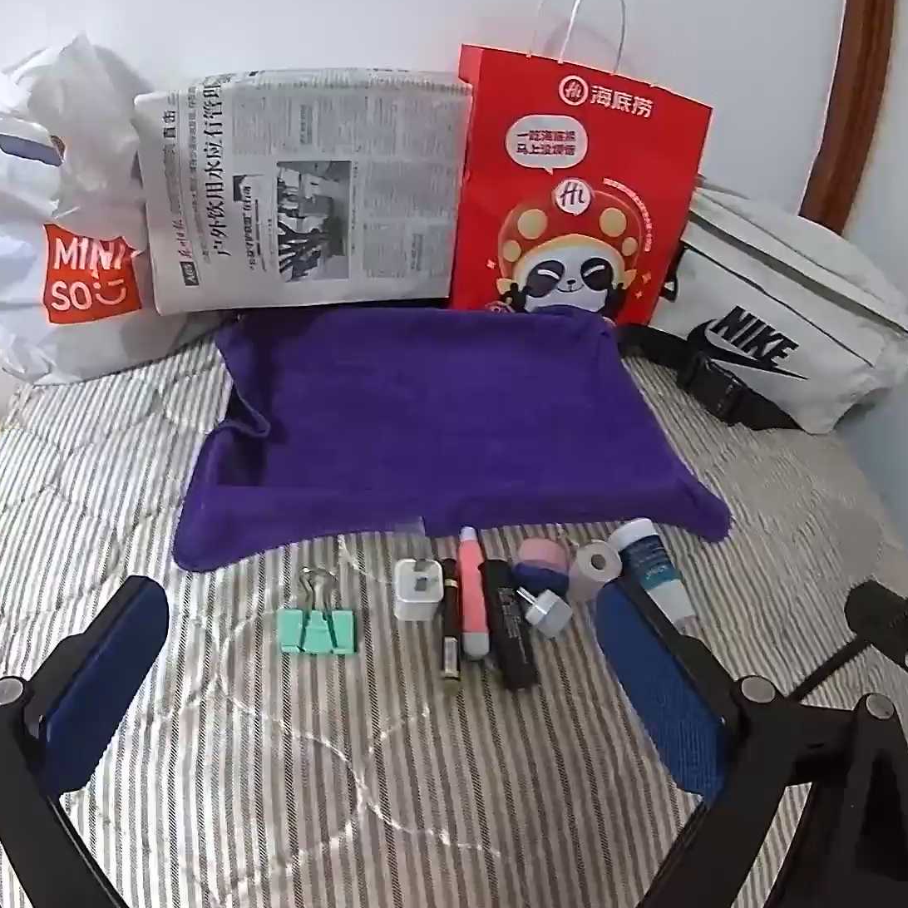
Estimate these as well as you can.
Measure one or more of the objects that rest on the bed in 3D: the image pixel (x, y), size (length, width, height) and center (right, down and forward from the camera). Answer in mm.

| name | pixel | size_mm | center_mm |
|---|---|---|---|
| black marker | [511, 649] | [78, 22, 18] | [32, 99, 287] |
| green binder clip | [314, 629] | [49, 41, 16] | [-76, 91, 275] |

